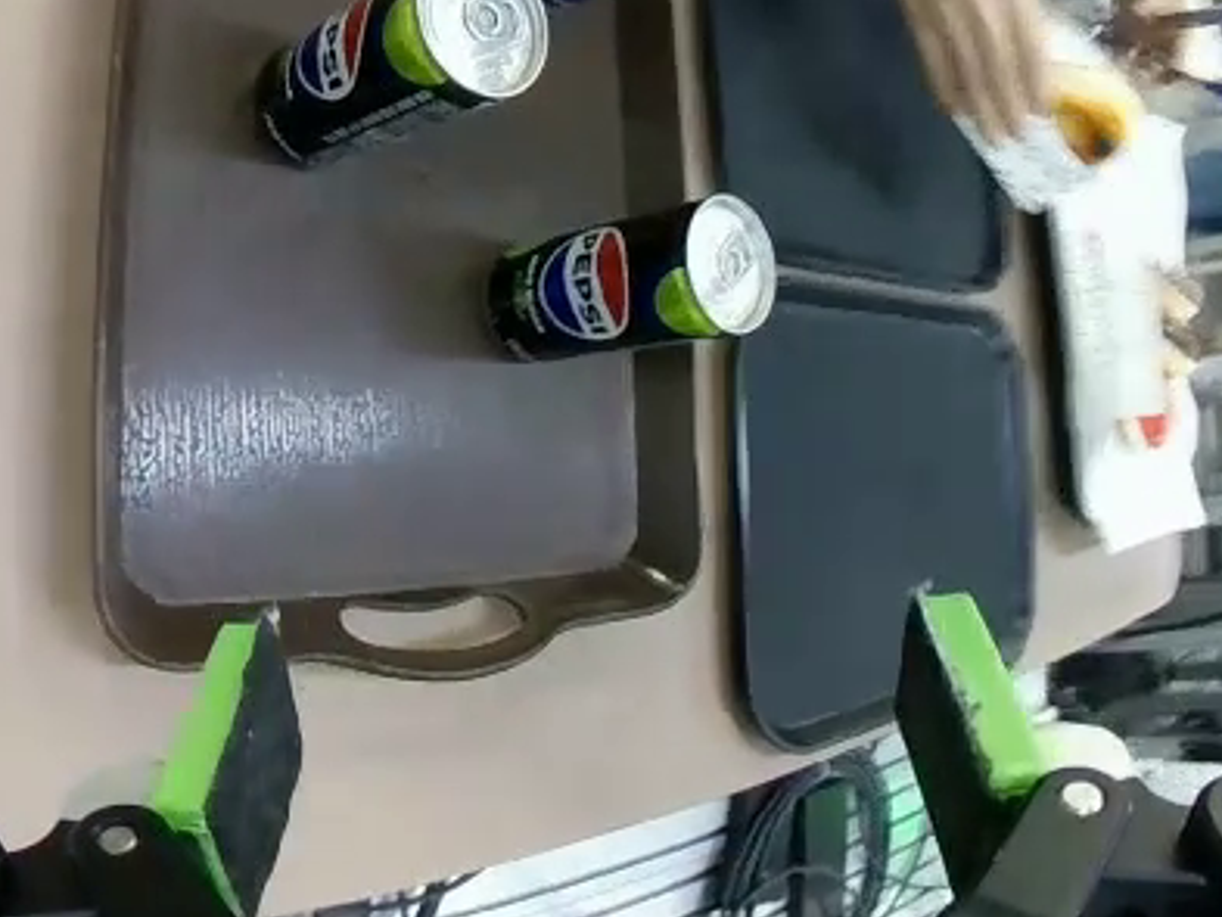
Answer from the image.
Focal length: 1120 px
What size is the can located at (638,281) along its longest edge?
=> 12.0 cm
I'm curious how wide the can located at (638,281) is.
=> 4.9 cm
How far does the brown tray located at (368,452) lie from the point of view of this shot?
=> 43.1 cm
